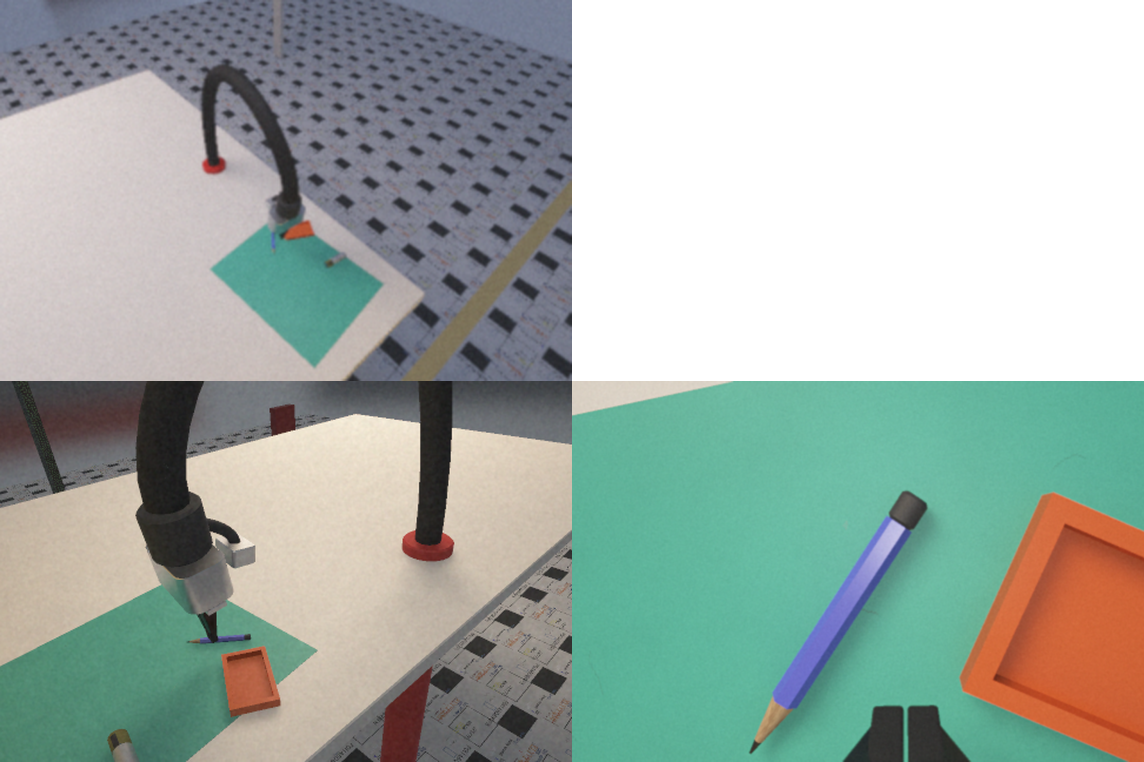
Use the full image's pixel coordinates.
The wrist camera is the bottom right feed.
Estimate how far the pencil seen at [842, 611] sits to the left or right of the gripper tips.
1.7 cm left
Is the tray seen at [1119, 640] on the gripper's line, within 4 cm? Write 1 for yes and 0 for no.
0
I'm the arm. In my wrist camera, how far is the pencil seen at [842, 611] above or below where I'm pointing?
1.9 cm up
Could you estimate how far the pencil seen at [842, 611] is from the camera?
Approx. 12.5 cm
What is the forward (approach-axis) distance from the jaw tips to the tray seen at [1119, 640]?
Approx. 2.5 cm
